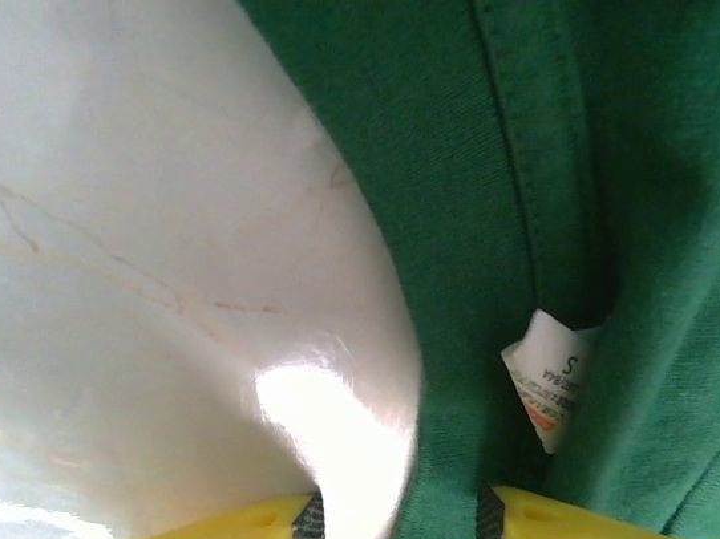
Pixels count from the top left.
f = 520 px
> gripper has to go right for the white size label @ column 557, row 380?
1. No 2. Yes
2
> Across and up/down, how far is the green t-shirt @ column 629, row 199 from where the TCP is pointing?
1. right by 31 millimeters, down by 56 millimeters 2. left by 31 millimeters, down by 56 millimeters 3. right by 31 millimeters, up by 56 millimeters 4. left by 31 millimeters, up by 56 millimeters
3
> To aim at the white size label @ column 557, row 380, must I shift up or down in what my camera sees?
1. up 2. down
1
